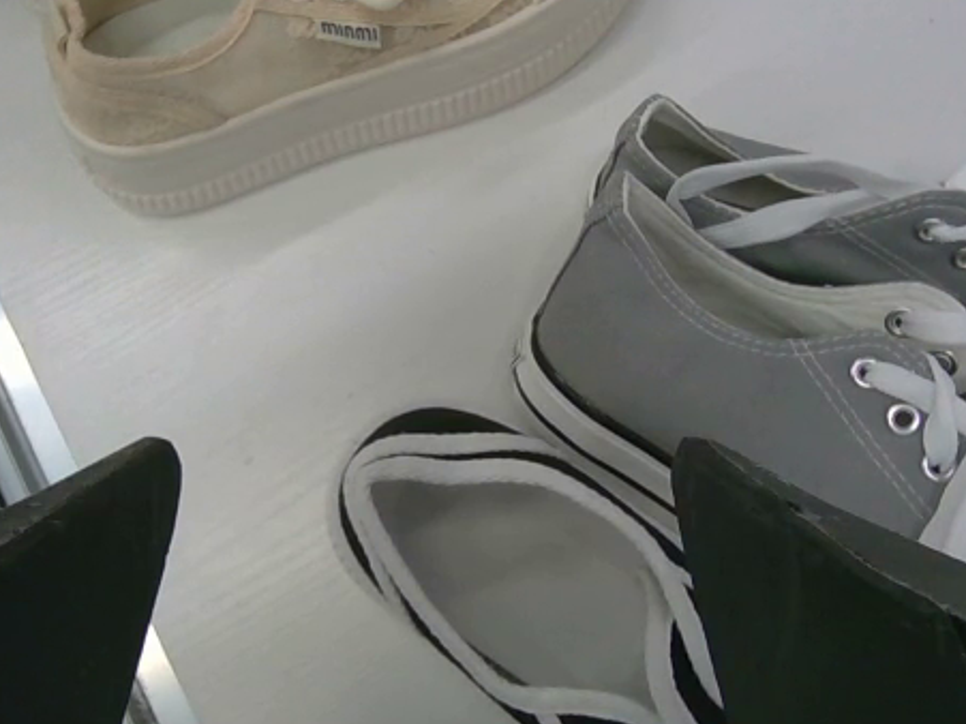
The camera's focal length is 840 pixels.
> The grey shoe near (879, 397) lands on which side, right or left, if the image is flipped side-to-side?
left
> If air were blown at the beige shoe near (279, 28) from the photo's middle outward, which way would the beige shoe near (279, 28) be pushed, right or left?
left
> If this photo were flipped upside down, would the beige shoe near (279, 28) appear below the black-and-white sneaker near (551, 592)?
yes
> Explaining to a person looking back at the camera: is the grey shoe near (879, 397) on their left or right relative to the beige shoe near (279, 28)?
left
